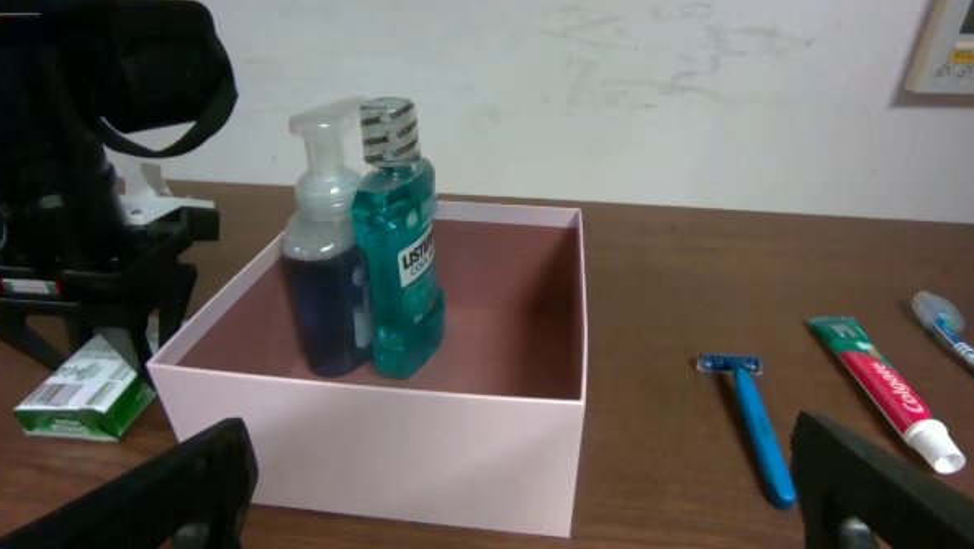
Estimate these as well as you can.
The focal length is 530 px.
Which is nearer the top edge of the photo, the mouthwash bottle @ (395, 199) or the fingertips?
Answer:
The mouthwash bottle @ (395, 199) is closer to the top edge than the fingertips.
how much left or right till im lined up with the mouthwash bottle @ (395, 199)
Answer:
Best guess: 6.6 centimeters to the left.
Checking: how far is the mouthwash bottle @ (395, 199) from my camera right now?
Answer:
It's 30.1 centimeters away.
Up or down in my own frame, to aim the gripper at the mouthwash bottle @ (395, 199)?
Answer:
Move down.
